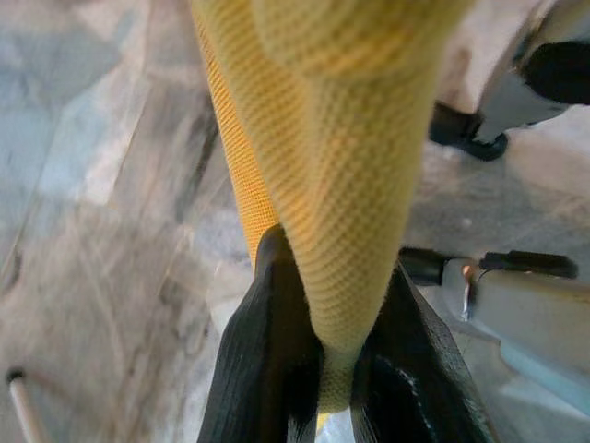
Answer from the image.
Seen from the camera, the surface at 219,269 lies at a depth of 0.722 m.
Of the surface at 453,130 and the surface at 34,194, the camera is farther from the surface at 34,194.
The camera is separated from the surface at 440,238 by 0.683 m.
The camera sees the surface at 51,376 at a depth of 0.752 m.
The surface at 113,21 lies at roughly 0.735 m from the camera.
